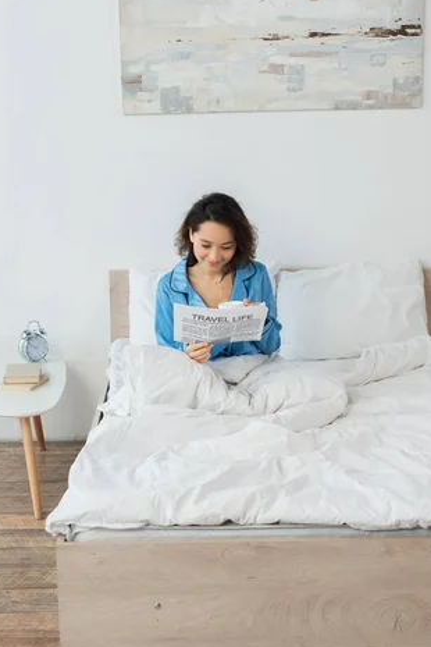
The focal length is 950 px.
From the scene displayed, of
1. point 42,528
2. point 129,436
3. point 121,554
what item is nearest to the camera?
point 121,554

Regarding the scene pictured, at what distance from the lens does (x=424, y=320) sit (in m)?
3.16

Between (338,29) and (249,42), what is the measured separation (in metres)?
0.30

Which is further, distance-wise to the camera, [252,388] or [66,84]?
[66,84]

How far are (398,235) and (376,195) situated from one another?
0.16m

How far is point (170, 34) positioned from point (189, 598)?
193cm

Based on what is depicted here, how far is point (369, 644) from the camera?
1976mm

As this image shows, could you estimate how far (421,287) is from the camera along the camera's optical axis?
3198 millimetres

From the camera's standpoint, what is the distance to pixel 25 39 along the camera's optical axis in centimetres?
316

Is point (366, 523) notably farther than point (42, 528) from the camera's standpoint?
No

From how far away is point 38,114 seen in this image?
3204 millimetres

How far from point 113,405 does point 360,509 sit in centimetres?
83

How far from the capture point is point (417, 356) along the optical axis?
286 cm

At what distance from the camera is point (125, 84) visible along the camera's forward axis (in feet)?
10.4

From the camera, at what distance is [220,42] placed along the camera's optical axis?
313 centimetres

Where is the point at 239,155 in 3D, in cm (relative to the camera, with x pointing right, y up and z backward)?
(8, 57, -323)

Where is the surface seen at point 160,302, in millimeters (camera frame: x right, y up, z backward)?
(-162, 62, -2794)

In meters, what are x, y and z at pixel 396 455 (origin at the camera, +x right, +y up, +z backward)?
(0.42, -0.31, -2.21)

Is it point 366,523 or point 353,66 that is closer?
point 366,523

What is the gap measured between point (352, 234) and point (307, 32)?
0.69m

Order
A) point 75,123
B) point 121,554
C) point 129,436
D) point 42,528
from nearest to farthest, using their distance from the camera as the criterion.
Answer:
point 121,554 → point 129,436 → point 42,528 → point 75,123

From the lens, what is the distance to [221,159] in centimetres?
323

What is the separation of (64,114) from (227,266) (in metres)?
0.87
